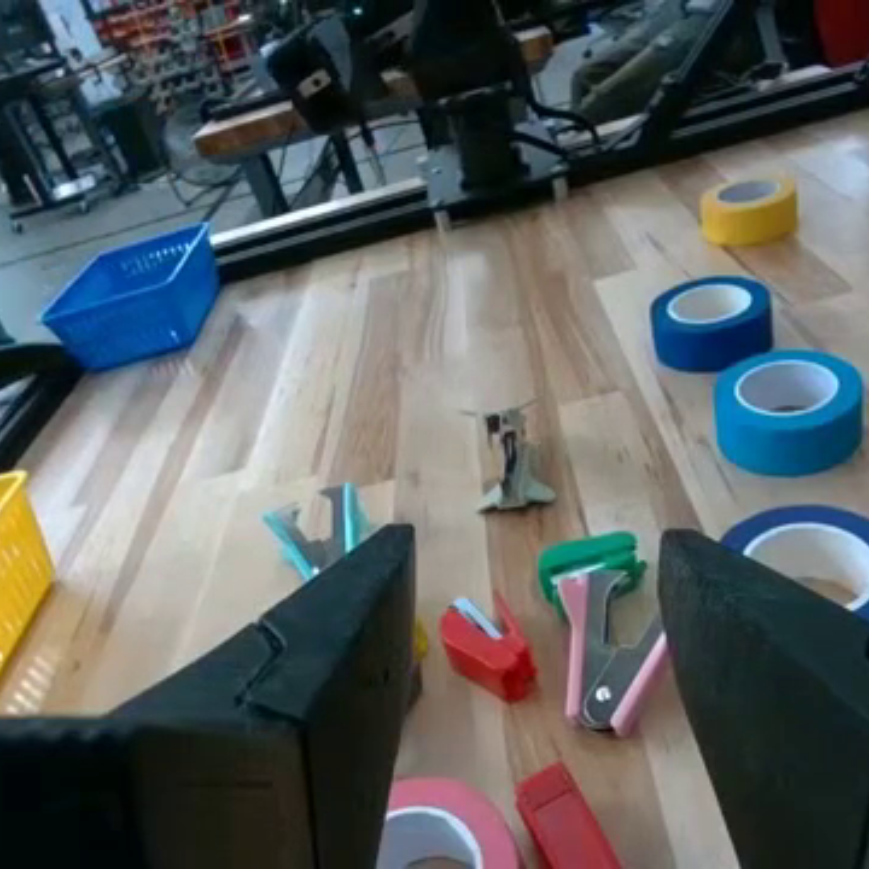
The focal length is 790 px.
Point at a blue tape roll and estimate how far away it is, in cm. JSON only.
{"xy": [812, 541], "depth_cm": 26.7}
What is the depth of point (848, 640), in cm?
7.2
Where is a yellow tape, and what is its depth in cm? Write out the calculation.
Location: (747, 206)
Edges: (700, 216), (794, 208)
Apparent size = sqrt((794 - 700)^2 + (216 - 208)^2) = 94 px
True size ≈ 5.9 cm
Distance from the camera = focal length * true size / apparent size = 790 * 5.9 / 94 = 49.6 cm
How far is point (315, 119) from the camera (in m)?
0.533
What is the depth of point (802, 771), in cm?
7.0
